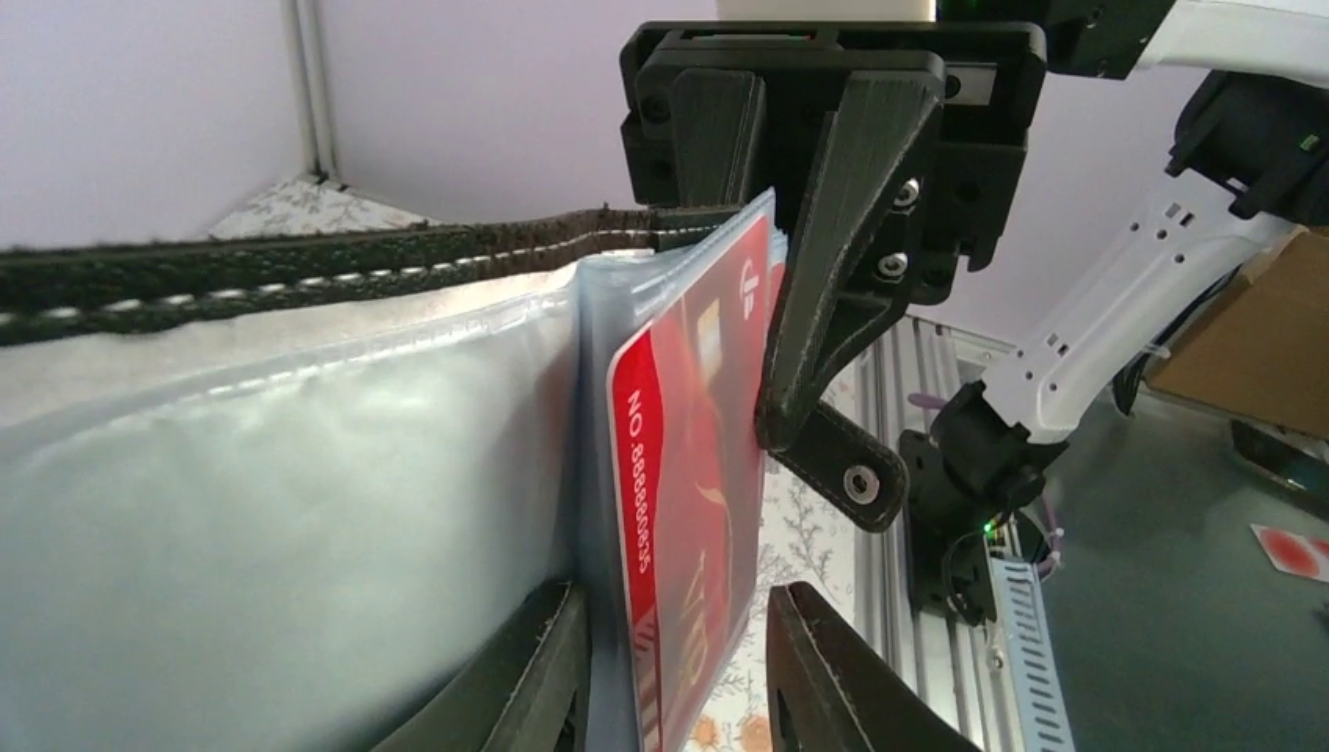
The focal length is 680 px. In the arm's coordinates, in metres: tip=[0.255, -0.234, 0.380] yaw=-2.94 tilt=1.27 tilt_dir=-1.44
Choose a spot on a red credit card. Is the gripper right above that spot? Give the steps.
Red credit card: pixel (685, 372)
Spot straight below the gripper: (679, 622)
Offset right in the picture ≈ -0.004 m
Offset up in the picture ≈ 0.023 m
Picture right, in the arm's axes = (cos(yaw), sin(yaw)) = (cos(-2.94), sin(-2.94)) = (-0.980, -0.200)
Picture up, in the arm's axes = (-sin(yaw), cos(yaw)) = (0.200, -0.980)
Move = offset right × picture right + offset up × picture up = -0.004 × (-0.980, -0.200) + 0.023 × (0.200, -0.980) = (0.009, -0.022) m
Target = tip + move = (0.255, -0.234) + (0.009, -0.022) = (0.264, -0.256) m
Length of the move = √(0.009² + (-0.022)²) = 0.024 m
Lined up (within 0.02 m)? 0.024 ≥ 0.02, so no
